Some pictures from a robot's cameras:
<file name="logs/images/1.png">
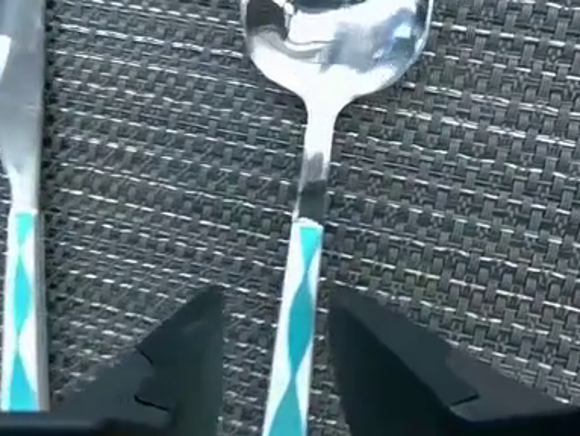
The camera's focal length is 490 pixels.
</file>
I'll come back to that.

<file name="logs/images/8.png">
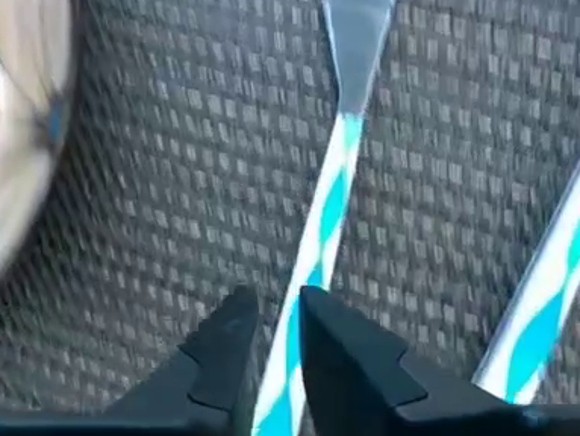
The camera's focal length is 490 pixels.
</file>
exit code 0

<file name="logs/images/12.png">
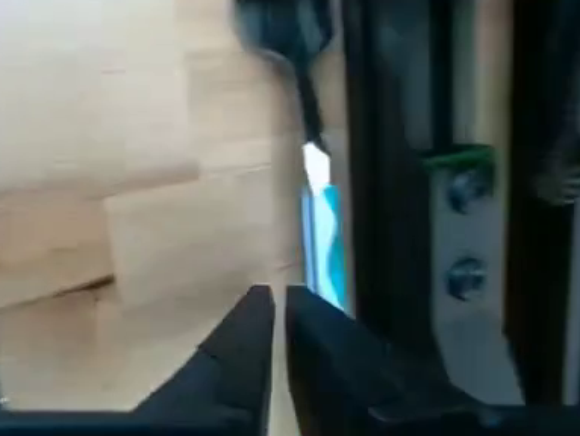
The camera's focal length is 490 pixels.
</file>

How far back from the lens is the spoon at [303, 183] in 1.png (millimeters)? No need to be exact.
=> The picture puts the spoon at [303, 183] in 1.png at a depth of 125 millimeters.
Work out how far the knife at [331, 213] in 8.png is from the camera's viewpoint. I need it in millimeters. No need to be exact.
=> The camera sees the knife at [331, 213] in 8.png at a depth of 137 millimeters.
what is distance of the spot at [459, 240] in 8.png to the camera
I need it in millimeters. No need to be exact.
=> The range from the camera to the spot at [459, 240] in 8.png is 136 millimeters.
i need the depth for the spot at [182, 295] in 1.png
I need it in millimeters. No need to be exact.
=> Looking through the camera, the spot at [182, 295] in 1.png is about 131 millimeters away.
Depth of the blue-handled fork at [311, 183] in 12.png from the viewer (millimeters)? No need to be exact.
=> The blue-handled fork at [311, 183] in 12.png lies at roughly 116 millimeters from the camera.
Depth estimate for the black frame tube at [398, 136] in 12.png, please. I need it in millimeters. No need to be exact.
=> The distance from the camera to the black frame tube at [398, 136] in 12.png comes out to 104 millimeters.
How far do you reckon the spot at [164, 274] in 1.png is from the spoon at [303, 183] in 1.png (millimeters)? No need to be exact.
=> Straight-line distance, the spot at [164, 274] in 1.png to the spoon at [303, 183] in 1.png: 45 millimeters.
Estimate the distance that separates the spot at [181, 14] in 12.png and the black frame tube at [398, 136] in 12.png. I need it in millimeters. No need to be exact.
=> The distance of the spot at [181, 14] in 12.png from the black frame tube at [398, 136] in 12.png is about 50 millimeters.
